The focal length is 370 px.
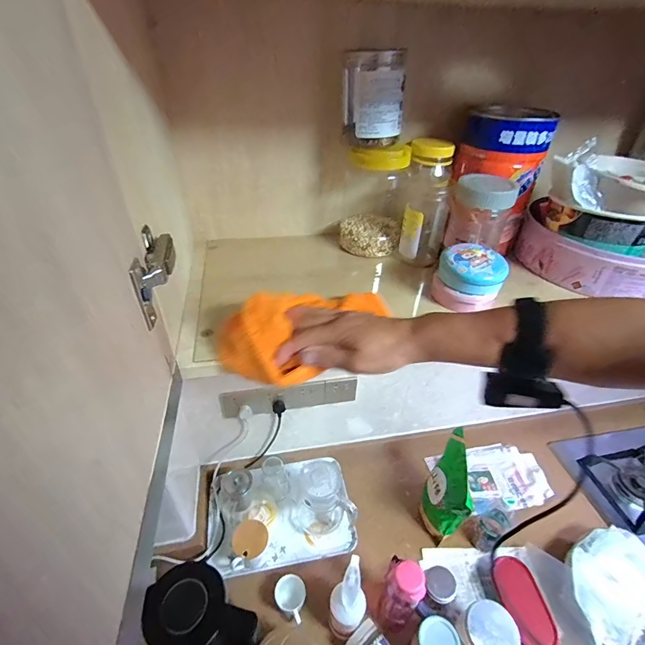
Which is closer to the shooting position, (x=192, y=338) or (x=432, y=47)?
(x=192, y=338)

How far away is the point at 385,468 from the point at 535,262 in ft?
2.64

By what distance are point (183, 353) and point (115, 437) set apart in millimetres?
182

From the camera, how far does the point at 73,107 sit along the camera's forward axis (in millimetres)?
213

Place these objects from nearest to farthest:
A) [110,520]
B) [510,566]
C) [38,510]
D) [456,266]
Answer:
[38,510], [110,520], [456,266], [510,566]

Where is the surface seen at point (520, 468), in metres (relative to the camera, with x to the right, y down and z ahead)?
(0.618, 0.457, 1.147)

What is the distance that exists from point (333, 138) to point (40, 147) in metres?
0.47

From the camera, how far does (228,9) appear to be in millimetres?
454

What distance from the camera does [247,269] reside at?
54.0 centimetres

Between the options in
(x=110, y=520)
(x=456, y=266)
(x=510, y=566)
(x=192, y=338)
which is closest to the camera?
(x=110, y=520)

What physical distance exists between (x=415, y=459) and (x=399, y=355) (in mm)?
933

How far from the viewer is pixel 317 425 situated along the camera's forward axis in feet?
3.76

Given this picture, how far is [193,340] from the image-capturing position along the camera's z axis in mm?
422

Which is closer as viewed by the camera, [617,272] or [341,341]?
[341,341]

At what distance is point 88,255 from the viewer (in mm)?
215

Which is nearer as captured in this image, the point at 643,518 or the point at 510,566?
the point at 510,566

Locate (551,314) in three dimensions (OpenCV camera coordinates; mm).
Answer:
(194, -7, 310)

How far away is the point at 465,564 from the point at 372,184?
0.95 meters

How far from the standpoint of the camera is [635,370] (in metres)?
0.27

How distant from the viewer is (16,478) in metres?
0.14

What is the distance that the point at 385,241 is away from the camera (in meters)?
0.59

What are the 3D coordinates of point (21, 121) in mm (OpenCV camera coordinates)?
(-133, -88, 162)

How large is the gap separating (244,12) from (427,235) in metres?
0.40
